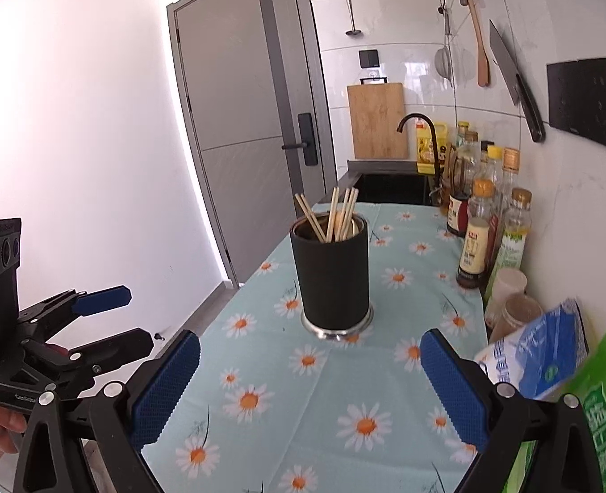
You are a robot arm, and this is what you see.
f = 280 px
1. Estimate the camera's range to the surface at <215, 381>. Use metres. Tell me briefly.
It's 0.35 metres away.
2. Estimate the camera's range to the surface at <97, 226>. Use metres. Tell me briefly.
It's 1.12 metres away.
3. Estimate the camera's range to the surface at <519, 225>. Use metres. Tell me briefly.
It's 0.31 metres away.
